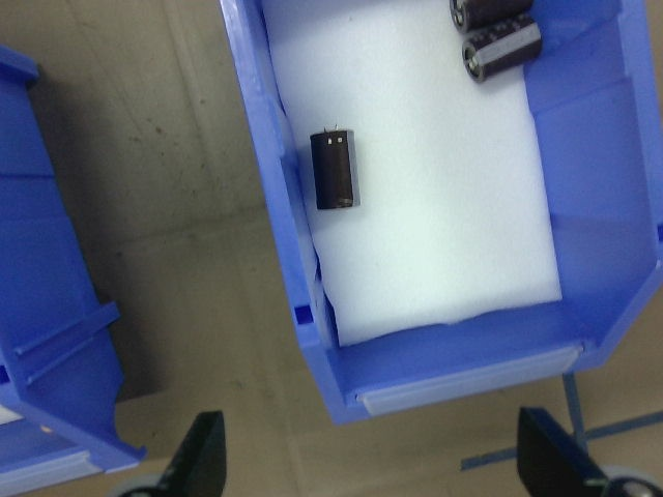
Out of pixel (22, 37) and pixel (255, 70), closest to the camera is pixel (255, 70).
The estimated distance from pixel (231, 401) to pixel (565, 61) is 34 centimetres.
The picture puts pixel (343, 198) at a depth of 31 centimetres.
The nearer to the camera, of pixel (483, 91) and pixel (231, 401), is pixel (483, 91).
